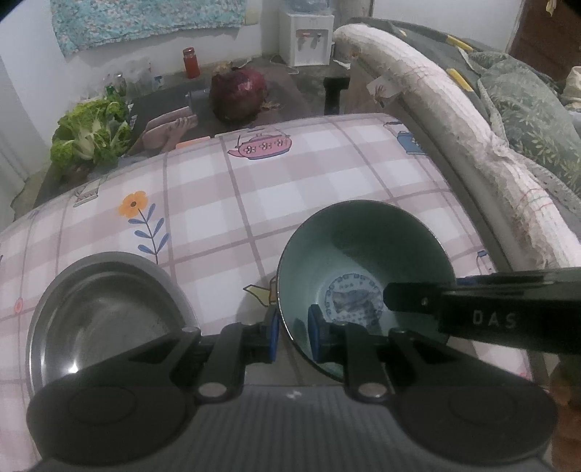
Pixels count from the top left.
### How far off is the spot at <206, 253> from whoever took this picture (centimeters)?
about 22.8 cm

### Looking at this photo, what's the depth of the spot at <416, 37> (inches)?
about 16.2 in

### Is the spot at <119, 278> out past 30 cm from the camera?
no

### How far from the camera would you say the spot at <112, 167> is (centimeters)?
about 35.2 cm

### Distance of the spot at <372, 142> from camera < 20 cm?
no

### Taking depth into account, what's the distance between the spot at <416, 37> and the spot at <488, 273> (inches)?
about 20.7 in

